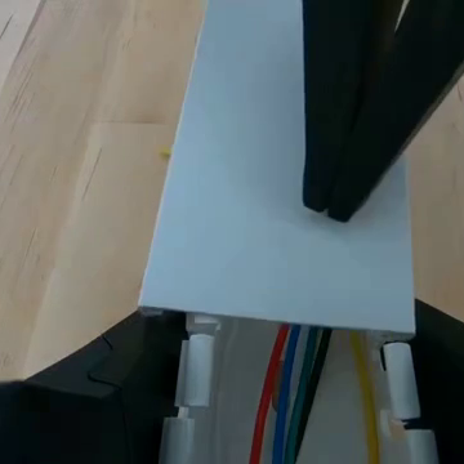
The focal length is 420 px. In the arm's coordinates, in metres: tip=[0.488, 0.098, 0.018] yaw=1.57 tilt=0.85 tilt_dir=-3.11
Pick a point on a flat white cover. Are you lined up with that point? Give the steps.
Flat white cover: pixel (272, 245)
Going straight down, the gripper lands at: (288, 308)
Error right in the image ~ -0.004 m
Error up in the image ~ 0.002 m
Image right, in the arm's axes = (cos(yaw), sin(yaw)) = (cos(1.57), sin(1.57)) = (0.001, 1.000)
Image up, in the arm's axes = (-sin(yaw), cos(yaw)) = (-1.000, 0.001)
Move = error right * image right + error up * image up = -0.004 * (0.001, 1.000) + 0.002 * (-1.000, 0.001) = (-0.002, -0.004) m
Target = tip + move = (0.488, 0.098) + (-0.002, -0.004) = (0.486, 0.094) m
Distance to move = sqrt((-0.002)**2 + (-0.004)**2) = 0.004 m
Lined up (within 0.02 m)? 0.004 < 0.02, so yes
